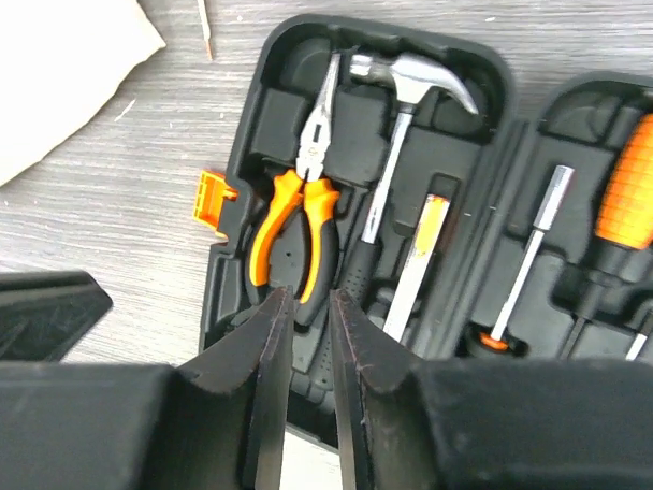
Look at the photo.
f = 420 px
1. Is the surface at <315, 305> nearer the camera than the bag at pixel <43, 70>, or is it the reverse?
surface at <315, 305>
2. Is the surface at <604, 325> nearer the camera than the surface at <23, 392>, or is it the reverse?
surface at <23, 392>
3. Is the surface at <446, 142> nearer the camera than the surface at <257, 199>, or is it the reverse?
surface at <446, 142>
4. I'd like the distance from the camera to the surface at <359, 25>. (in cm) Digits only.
21.9
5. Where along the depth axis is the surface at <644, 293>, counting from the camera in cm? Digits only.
21.9
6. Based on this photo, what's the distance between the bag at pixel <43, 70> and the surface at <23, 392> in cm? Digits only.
36.3
